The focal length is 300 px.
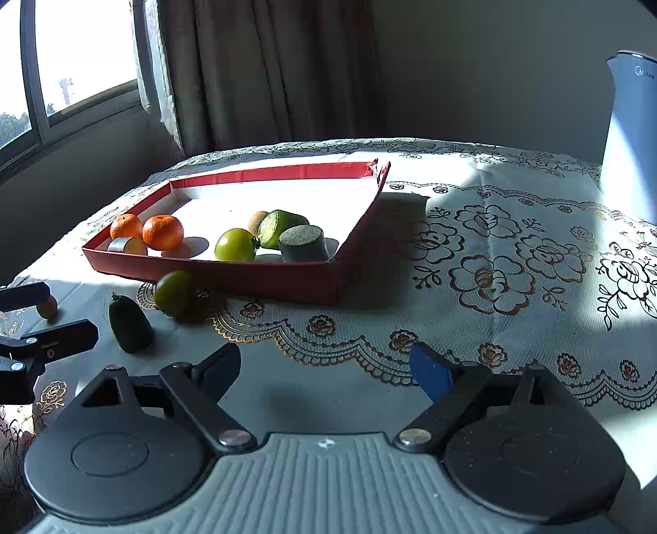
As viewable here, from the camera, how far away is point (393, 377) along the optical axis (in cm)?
15.1

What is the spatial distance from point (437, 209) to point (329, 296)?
0.167m

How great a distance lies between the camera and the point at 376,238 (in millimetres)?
262

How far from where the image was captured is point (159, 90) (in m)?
0.653

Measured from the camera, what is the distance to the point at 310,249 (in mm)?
208

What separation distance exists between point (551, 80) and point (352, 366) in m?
1.164

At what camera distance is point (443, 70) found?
915mm

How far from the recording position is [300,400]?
5.84 inches

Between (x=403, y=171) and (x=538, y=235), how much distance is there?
212mm

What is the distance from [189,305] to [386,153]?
38.8 cm

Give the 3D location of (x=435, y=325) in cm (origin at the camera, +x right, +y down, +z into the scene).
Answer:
(6.6, 3.1, 17.4)

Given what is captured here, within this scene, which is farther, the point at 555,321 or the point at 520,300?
the point at 520,300

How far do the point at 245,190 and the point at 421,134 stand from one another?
1010 mm

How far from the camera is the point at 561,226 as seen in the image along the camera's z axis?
23.9 centimetres

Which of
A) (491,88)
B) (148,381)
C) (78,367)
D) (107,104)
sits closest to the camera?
(148,381)

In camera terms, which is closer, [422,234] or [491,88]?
[422,234]

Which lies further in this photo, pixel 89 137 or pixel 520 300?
pixel 89 137

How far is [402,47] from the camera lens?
94.9cm

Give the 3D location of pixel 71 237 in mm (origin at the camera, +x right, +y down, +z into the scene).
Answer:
(-474, -67, 425)

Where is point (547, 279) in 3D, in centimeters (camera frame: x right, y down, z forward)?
(16.7, 0.4, 18.6)

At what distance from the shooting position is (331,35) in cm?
90.3

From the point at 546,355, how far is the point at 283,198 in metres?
0.305

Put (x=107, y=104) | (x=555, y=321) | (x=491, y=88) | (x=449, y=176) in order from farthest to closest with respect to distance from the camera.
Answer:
(x=491, y=88) > (x=107, y=104) > (x=449, y=176) > (x=555, y=321)
